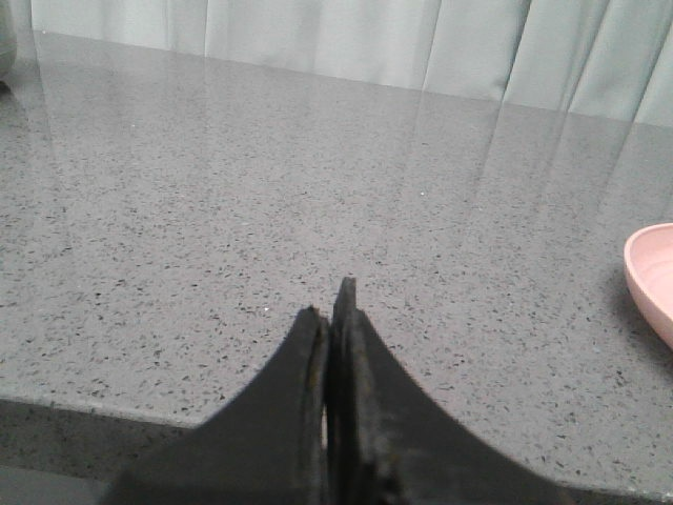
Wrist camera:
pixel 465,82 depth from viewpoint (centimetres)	74
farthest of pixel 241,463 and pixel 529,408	pixel 529,408
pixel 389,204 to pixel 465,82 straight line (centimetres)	44
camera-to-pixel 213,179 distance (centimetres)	37
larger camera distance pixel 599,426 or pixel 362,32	pixel 362,32
